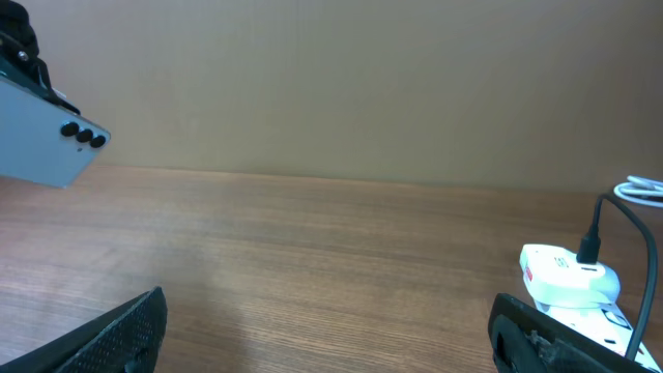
1. Find the left/right offset of the white adapter at (567, 284) relative to the tips of the gripper. Report lengths in cm.
right by 20.8 cm
